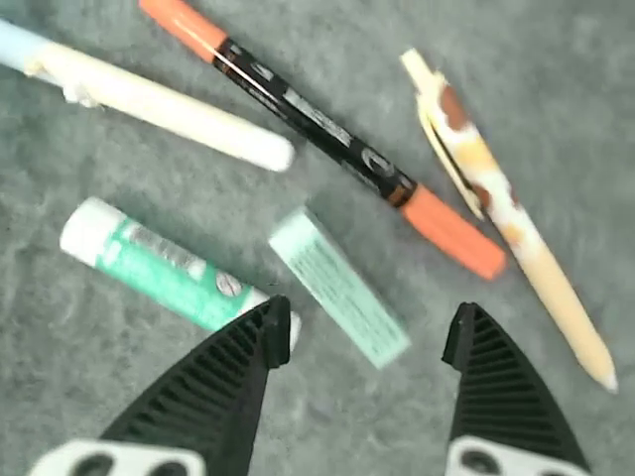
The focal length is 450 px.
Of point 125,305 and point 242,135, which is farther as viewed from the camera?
point 125,305

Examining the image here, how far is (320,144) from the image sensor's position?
0.14m

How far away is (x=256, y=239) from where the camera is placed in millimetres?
161

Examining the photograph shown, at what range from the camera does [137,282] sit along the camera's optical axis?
0.15 metres

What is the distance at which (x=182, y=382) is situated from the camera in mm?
94

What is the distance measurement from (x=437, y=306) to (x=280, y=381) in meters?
0.07

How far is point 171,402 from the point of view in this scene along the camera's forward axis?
8.7cm

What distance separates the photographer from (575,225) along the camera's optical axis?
16.2 cm

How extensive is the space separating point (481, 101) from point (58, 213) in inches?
5.93

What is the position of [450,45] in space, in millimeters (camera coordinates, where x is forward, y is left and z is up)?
(147, -40, 63)

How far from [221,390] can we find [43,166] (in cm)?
11.2

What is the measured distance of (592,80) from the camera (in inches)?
5.92

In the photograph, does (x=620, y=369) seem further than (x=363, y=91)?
Yes

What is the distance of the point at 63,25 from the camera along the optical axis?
0.14 metres

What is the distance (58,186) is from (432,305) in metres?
0.14

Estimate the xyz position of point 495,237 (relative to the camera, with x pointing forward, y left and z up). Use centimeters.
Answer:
(16.3, -6.1, 0.0)

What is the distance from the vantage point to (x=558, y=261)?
16.6 cm

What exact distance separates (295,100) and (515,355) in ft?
0.32

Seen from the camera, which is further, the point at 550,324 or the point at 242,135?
the point at 550,324

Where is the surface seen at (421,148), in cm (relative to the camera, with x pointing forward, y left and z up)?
(15.4, -3.2, 3.1)

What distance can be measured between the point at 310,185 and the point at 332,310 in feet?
0.14
